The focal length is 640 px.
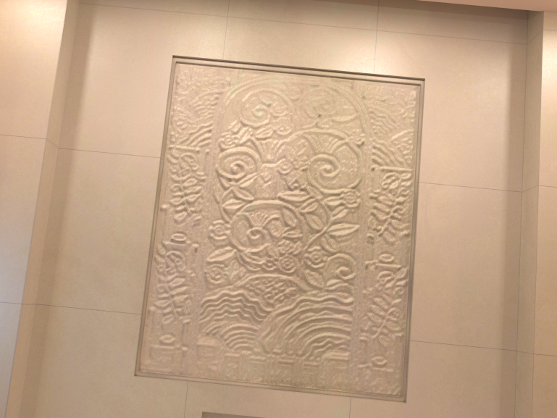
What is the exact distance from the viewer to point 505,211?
266 centimetres

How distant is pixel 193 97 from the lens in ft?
8.87

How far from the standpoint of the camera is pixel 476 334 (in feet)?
8.47

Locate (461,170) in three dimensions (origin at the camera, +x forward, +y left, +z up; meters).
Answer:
(2.68, -0.75, 0.16)

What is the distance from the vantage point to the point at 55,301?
2.53 meters

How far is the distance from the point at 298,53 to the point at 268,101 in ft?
0.79

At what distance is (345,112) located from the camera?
272cm

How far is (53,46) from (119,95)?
0.32m

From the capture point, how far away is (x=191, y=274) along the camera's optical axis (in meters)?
2.60

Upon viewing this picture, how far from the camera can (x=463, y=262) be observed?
2.62 meters

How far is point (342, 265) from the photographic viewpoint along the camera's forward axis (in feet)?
8.63

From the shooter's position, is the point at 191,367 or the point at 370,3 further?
the point at 370,3

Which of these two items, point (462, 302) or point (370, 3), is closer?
point (462, 302)

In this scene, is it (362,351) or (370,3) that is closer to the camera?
(362,351)

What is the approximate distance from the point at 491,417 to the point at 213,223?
1332mm

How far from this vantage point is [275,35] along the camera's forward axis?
273 centimetres

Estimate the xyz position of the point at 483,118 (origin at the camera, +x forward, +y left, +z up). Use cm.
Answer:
(271, -85, 38)

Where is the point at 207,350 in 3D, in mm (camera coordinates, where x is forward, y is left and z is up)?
(2554, 283, -565)

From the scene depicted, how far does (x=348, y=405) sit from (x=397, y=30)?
5.12ft

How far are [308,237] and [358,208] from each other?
0.79ft

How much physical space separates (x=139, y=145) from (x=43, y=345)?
2.90 feet
